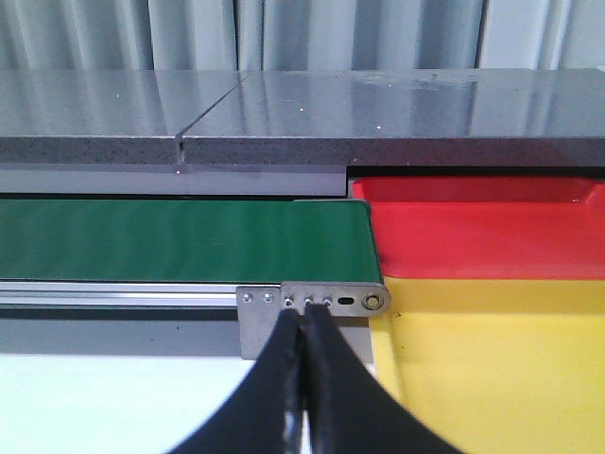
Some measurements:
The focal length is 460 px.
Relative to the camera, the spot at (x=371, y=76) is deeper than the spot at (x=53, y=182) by 40.2 centimeters.
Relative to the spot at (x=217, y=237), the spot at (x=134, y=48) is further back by 81.4 centimeters.
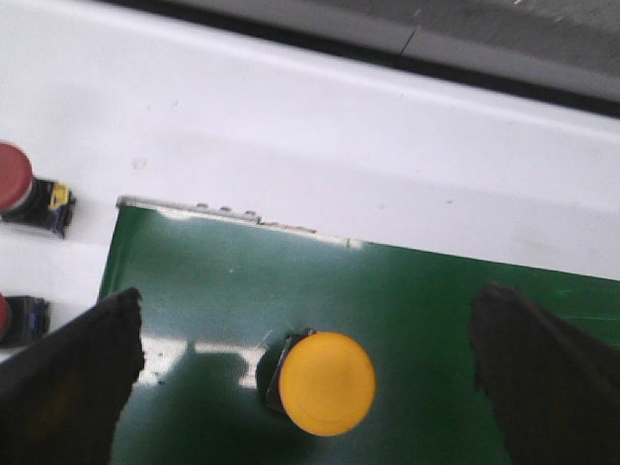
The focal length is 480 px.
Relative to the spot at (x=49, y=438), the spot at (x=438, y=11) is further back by 24.7 centimeters.
